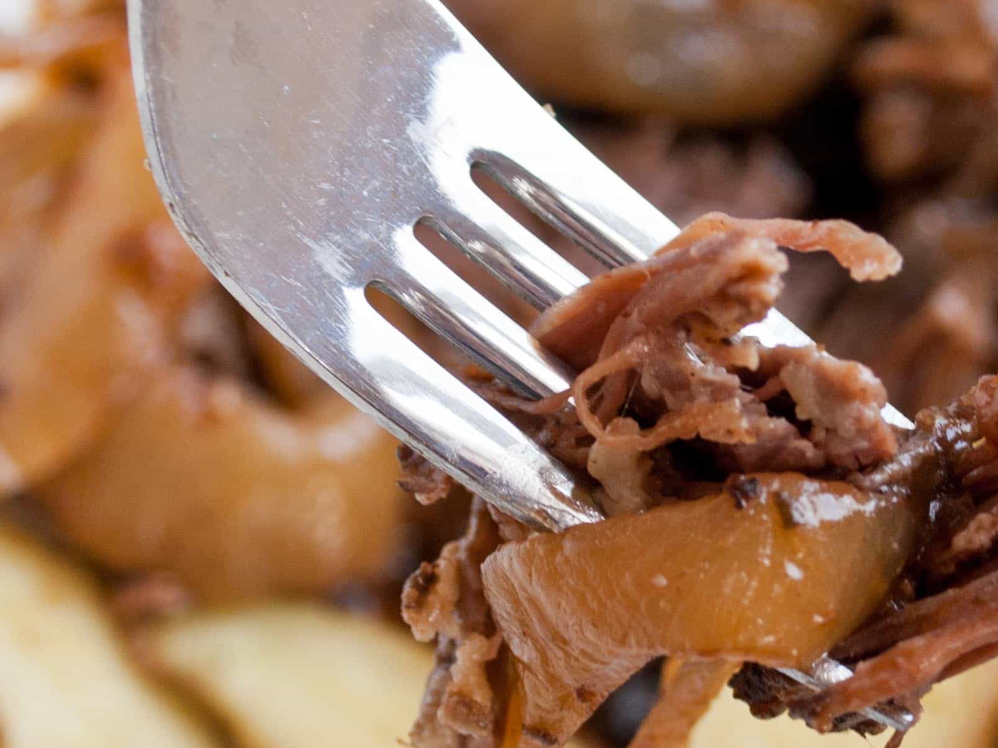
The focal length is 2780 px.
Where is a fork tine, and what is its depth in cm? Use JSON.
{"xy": [433, 411], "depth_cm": 19.4}
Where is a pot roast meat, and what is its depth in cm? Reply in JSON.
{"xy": [794, 553], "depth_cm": 18.2}
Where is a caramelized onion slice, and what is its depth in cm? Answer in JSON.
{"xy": [582, 652], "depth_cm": 19.1}
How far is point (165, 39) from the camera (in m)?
0.200
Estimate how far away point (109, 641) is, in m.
0.303
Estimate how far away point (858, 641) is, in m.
0.189
